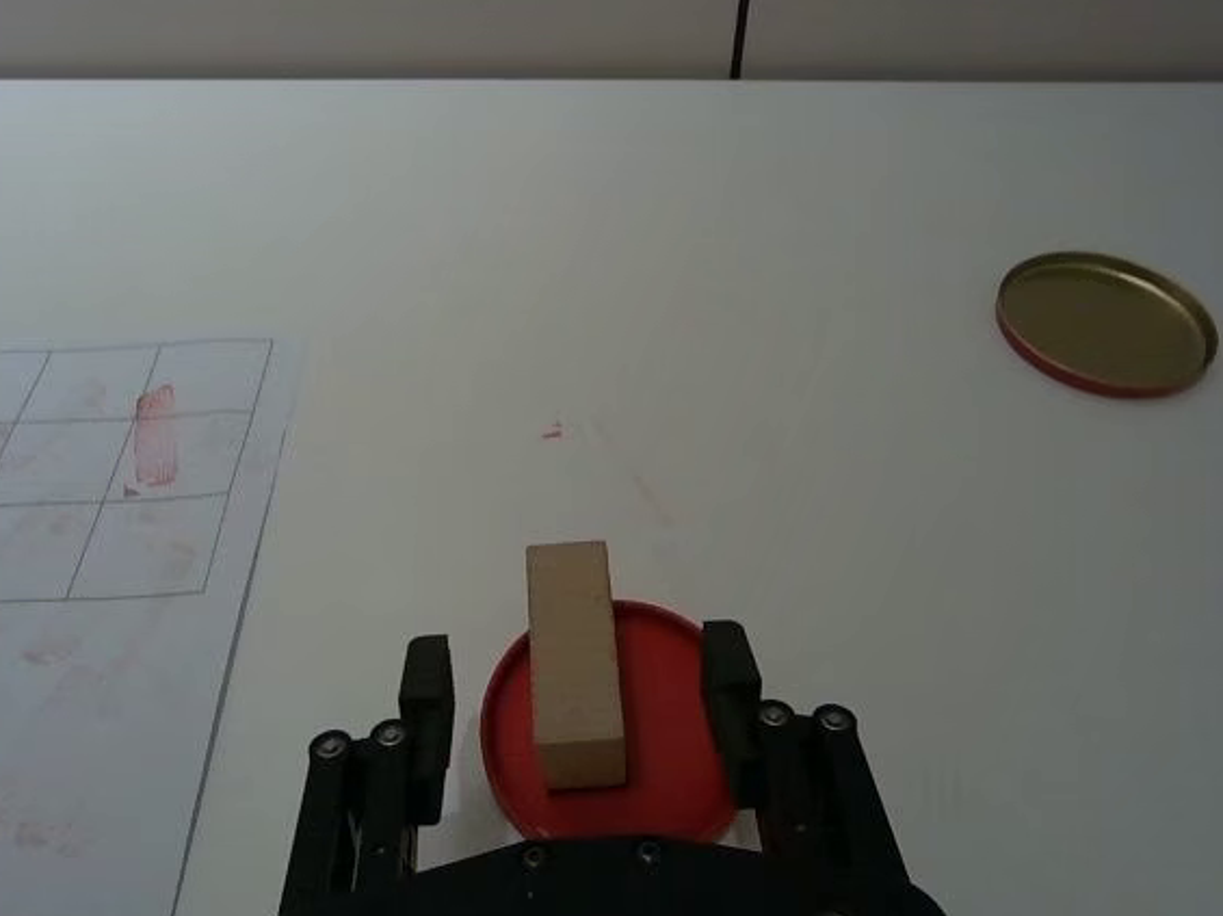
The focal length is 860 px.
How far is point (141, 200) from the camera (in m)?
0.349
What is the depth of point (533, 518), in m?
0.256
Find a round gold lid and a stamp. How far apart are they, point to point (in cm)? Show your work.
Round gold lid: pixel (1109, 321), depth: about 28.8 cm
Stamp: pixel (576, 661), depth: about 17.6 cm
Difference across the image: about 20.4 cm
Depth difference = 28.8 - 17.6 = 11.2 cm
Distance = sqrt(difference across the image^2 + depth difference^2) = sqrt(20.4^2 + 11.2^2) = 23.3 cm
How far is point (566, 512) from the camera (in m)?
0.257
